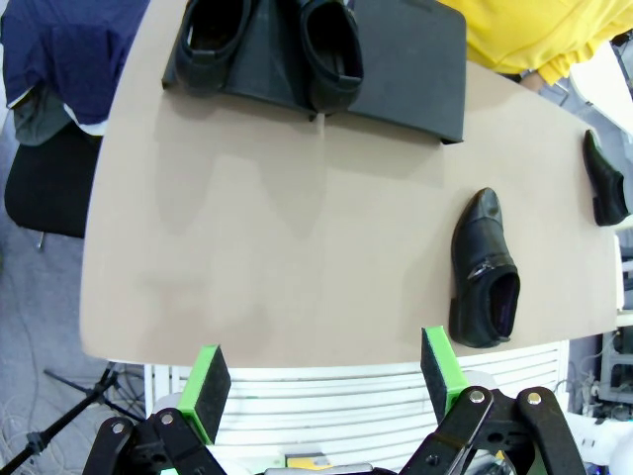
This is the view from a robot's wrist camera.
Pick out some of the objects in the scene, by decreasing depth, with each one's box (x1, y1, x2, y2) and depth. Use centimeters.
black chair: [5, 123, 100, 238]; 79.3 cm
black leather shoe: [583, 130, 630, 226]; 69.3 cm
black leather shoe: [449, 188, 520, 347]; 49.3 cm
black leather shoe: [281, 0, 364, 114]; 39.2 cm
black leather shoe: [175, 0, 251, 96]; 38.8 cm

